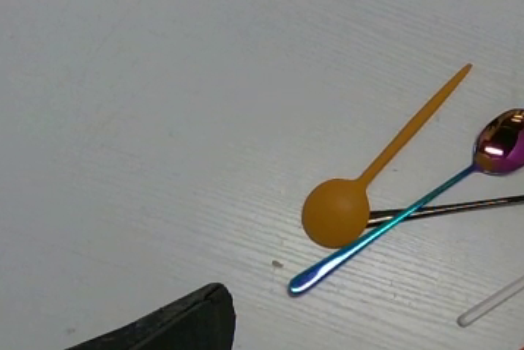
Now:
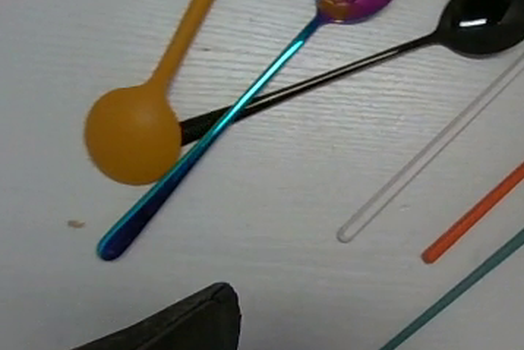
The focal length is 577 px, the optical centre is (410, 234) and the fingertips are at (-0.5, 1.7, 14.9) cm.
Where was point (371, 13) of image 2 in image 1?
[511, 170]
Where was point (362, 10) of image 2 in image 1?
[508, 165]
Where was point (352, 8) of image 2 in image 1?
[502, 162]
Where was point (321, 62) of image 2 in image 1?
[470, 195]
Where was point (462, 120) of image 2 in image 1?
out of view
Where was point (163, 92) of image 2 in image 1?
[364, 188]
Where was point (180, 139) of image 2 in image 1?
[366, 223]
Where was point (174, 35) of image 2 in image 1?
[380, 155]
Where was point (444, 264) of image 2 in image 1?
out of view
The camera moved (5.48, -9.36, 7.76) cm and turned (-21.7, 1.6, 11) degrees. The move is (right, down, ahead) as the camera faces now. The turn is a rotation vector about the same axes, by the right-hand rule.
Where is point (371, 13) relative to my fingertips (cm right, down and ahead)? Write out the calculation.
Match in image 1: (511, 170)
Lens distortion: small
With the camera's turn undone = (511, 170) rotated by (21.7, -1.6, -11) degrees = (468, -91)
Parallax in y = -91 − 13 = -104 px
Pixels from centre = -91 − 234 = -325 px
Depth = (focal length × move down − pixels from centre × move ahead) ÷ parallax = (577 × (-9.36) − (-325) × 7.76) ÷ (-104) = (-5400.72 − (-2522)) ÷ (-104) = -2878.72 ÷ (-104) = 27.7 cm
Right of the camera = (x − centre x) × depth ÷ focal length = (371 − 410) × 27.7 ÷ 577 = -1.9 cm
Down from the camera = (y − centre y) × depth ÷ focal length = (13 − 234) × 27.7 ÷ 577 = -10.6 cm
Offset = (right, down, depth) − fingertips = (-1.9, -10.6, 27.7) − (-0.5, 1.7, 14.9) = (-1.4, -12.3, 12.8) cm
Between the fingers? no
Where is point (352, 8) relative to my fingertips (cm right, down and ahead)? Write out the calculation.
Match in image 1: (502, 162)
Lens distortion: small
With the camera's turn undone = (502, 162) rotated by (21.7, -1.6, -11) degrees = (456, -99)
Parallax in y = -99 − 8 = -107 px
Pixels from centre = -99 − 234 = -333 px
Depth = (focal length × move down − pixels from centre × move ahead) ÷ parallax = (577 × (-9.36) − (-333) × 7.76) ÷ (-107) = (-5400.72 − (-2584.08)) ÷ (-107) = -2816.64 ÷ (-107) = 26.3 cm
Right of the camera = (x − centre x) × depth ÷ focal length = (352 − 410) × 26.3 ÷ 577 = -2.6 cm
Down from the camera = (y − centre y) × depth ÷ focal length = (8 − 234) × 26.3 ÷ 577 = -10.3 cm
Offset = (right, down, depth) − fingertips = (-2.6, -10.3, 26.3) − (-0.5, 1.7, 14.9) = (-2.1, -12.0, 11.4) cm
Between the fingers? no
